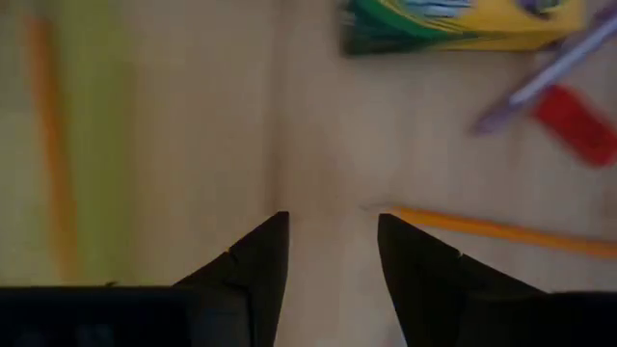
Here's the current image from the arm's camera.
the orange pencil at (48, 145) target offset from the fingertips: left: 13 cm, up: 2 cm, forward: 4 cm
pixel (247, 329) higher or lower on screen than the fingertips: lower
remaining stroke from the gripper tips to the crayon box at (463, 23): 6 cm
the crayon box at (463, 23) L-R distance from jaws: right: 6 cm
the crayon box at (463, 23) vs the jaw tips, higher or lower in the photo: higher
